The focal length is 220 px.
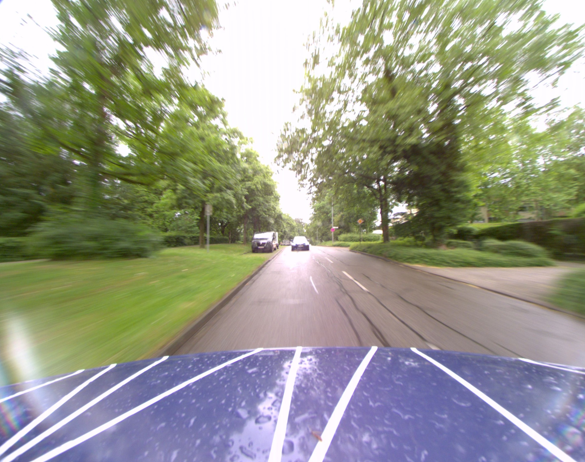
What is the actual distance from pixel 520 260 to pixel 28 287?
16494 mm

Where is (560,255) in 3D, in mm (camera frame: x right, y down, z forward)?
(13729, 1239, 10862)

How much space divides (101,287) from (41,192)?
49.8ft

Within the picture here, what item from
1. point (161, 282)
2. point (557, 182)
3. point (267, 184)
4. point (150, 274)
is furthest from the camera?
point (557, 182)

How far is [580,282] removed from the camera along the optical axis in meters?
4.61

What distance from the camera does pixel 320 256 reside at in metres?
16.0

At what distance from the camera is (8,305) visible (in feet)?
13.0

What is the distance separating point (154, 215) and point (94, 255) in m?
17.3

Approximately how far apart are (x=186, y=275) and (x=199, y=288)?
146 centimetres

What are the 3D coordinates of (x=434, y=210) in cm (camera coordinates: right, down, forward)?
(824, -119, 1259)

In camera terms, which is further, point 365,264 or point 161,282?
point 365,264

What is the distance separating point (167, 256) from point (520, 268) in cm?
1622

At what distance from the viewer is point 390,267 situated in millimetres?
11122

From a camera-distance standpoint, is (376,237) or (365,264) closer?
(365,264)

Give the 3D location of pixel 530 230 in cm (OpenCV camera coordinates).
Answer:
(1425, -4, 1279)

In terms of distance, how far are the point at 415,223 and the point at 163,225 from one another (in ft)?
85.9

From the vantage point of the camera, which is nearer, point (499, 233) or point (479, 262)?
point (479, 262)

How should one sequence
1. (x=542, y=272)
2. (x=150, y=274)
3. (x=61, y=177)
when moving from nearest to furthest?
(x=150, y=274) → (x=542, y=272) → (x=61, y=177)

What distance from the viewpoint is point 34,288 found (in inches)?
186

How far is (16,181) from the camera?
42.6 ft

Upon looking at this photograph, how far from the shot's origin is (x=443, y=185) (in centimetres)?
1300

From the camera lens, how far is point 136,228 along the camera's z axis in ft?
26.8

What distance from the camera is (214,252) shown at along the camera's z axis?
16028 mm
